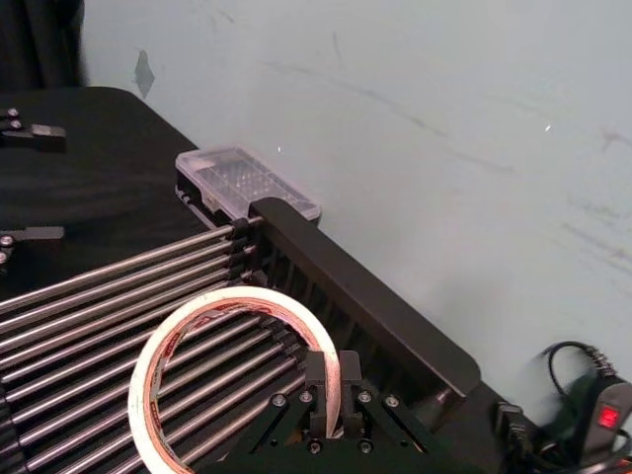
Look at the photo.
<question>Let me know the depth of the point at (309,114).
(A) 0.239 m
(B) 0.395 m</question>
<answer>B</answer>
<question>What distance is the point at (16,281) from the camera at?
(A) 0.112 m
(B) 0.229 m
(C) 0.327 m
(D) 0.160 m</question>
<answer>C</answer>
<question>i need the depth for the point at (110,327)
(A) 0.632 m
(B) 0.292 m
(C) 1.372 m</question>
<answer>B</answer>
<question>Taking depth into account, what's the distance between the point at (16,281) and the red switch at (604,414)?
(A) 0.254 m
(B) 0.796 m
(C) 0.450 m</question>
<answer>C</answer>
